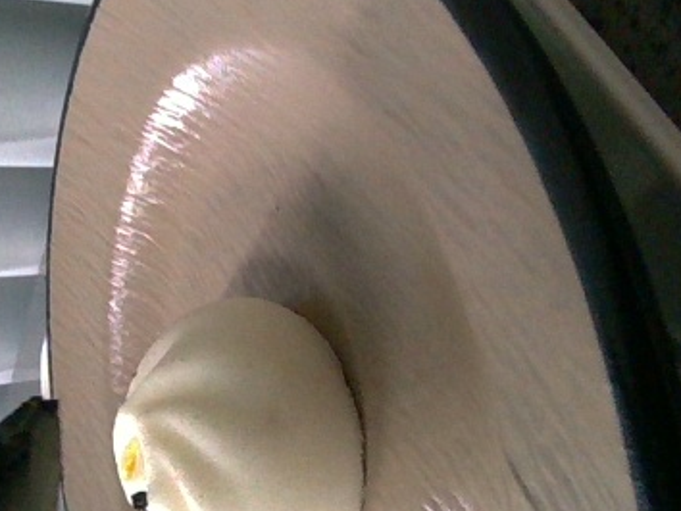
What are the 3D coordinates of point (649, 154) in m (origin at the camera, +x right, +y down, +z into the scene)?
(0.044, -0.014, 0.113)

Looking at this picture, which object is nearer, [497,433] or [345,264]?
[497,433]

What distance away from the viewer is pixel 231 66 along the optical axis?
0.160 metres

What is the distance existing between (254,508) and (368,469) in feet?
0.078

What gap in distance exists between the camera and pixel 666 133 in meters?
0.113

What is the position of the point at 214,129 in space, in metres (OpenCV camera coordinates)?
(-0.029, -0.029, 0.176)

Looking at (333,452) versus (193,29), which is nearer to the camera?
(333,452)

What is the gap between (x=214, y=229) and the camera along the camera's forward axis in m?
0.188

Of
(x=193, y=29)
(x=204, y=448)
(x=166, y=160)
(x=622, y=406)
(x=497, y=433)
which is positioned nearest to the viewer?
(x=622, y=406)

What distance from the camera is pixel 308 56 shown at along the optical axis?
0.438 feet

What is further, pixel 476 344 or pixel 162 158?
pixel 162 158

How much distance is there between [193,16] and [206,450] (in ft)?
0.289

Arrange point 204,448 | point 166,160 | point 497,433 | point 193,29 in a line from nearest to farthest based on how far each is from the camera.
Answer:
1. point 497,433
2. point 204,448
3. point 193,29
4. point 166,160

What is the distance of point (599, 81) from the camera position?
0.389ft

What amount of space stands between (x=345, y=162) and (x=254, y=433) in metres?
0.050

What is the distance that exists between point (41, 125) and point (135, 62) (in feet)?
0.772

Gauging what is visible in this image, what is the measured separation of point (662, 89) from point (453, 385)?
53mm

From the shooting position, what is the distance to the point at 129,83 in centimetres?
18.9

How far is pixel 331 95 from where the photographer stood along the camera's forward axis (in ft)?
0.435

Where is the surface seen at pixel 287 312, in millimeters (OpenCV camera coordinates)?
(-10, 11, 149)

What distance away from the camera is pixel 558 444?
0.291ft

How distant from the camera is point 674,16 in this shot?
0.113 m

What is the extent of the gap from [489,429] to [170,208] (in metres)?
0.120
